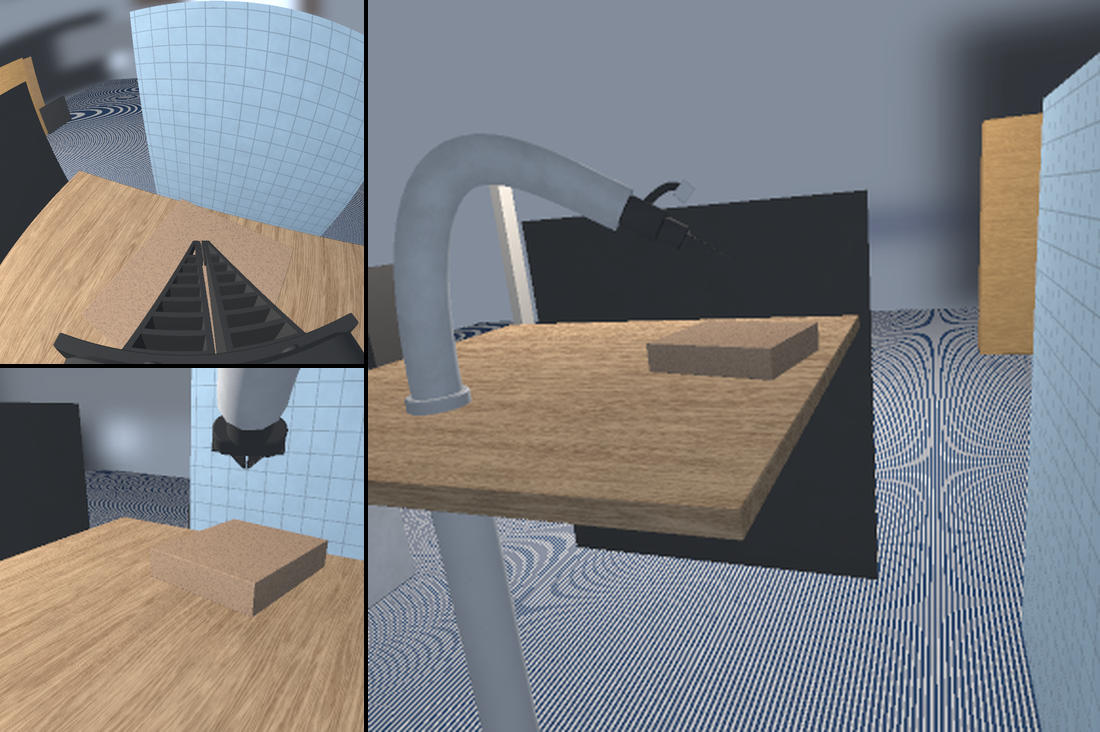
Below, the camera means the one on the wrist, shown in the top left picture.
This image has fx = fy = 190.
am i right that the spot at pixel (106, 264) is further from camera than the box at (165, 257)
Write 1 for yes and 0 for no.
1
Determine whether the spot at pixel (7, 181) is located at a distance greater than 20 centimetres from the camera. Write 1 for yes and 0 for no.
1
